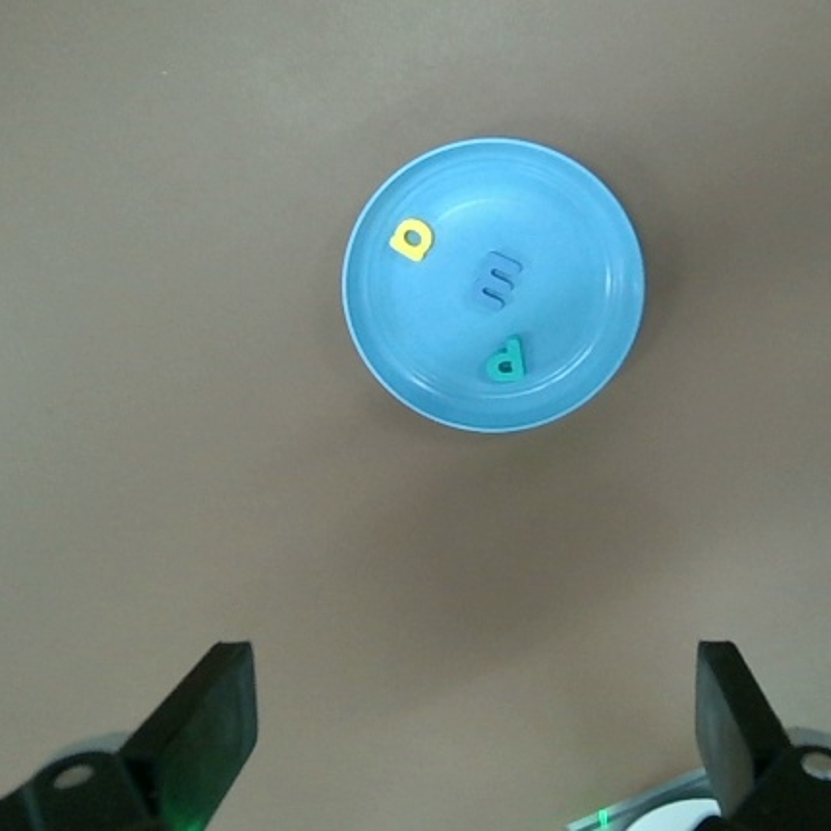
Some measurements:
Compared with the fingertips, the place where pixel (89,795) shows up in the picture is lower.
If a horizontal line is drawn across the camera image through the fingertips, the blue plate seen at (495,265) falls above it.
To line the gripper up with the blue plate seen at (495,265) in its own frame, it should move 11 mm to the left and 106 mm up.
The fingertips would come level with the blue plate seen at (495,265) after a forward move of 348 mm.
